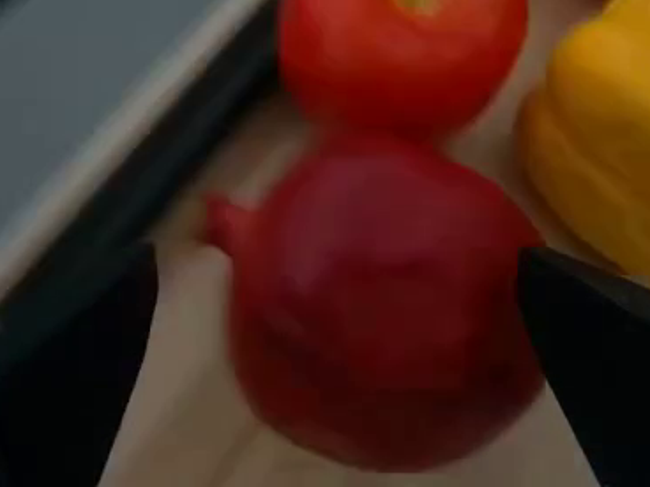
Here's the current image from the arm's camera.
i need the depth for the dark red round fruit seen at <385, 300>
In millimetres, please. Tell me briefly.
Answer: Roughly 106 mm.
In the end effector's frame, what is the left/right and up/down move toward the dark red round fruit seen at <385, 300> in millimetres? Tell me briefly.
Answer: Approximately 7 mm right and 3 mm down.
